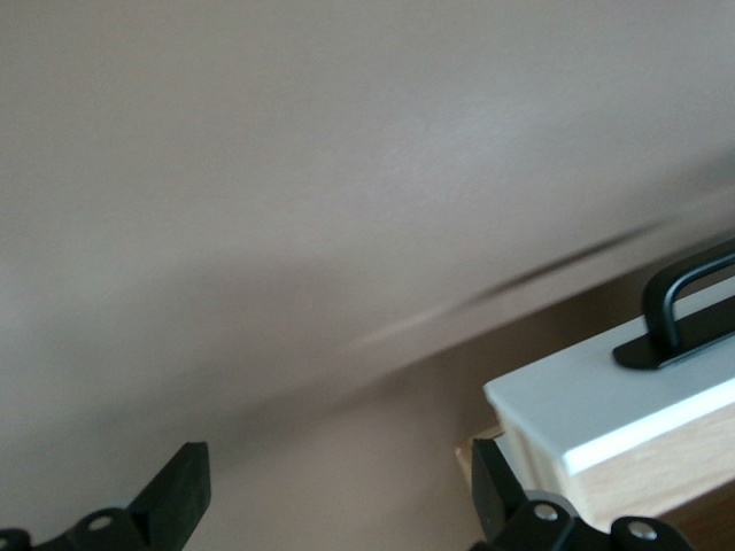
The gripper's remaining advance to be level with the handle at [670, 341] is 6.2 cm.
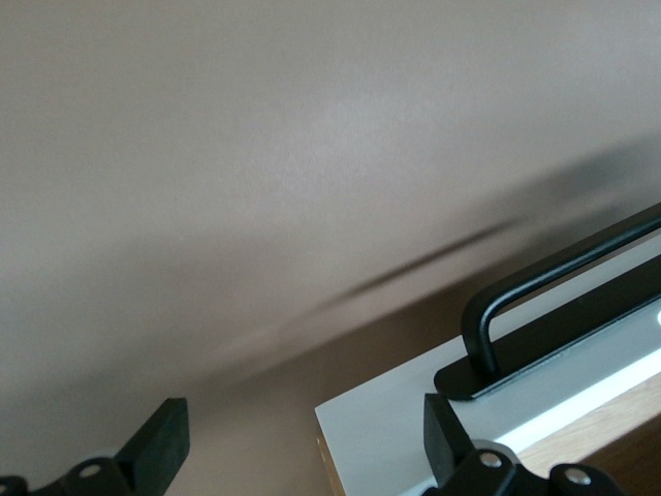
The gripper's remaining advance to be level with the handle at [482, 307] is 2.0 cm.
